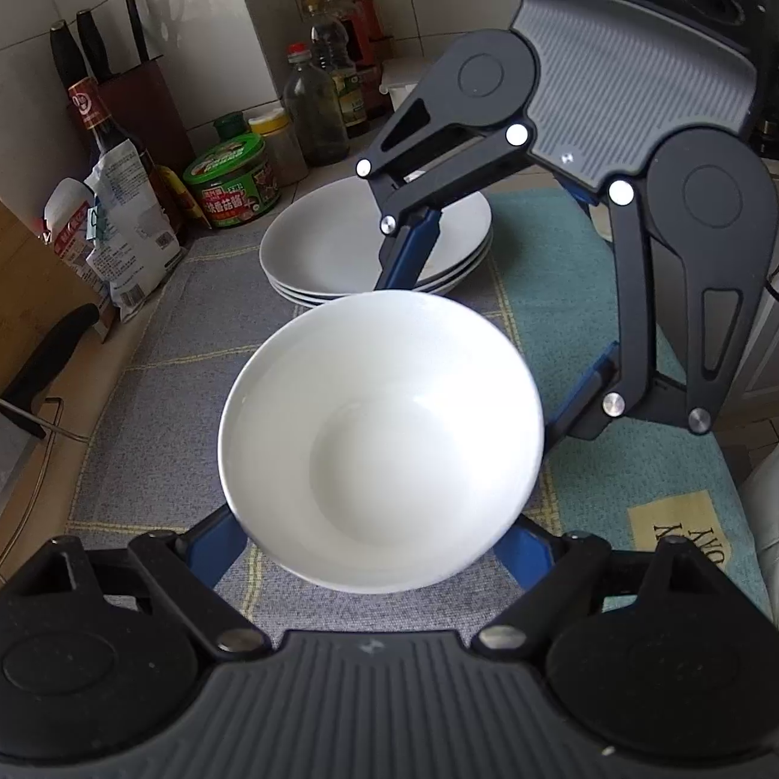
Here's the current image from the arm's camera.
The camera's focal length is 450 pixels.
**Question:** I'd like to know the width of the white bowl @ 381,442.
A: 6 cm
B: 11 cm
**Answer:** B

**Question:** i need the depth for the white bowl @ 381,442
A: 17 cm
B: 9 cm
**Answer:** A

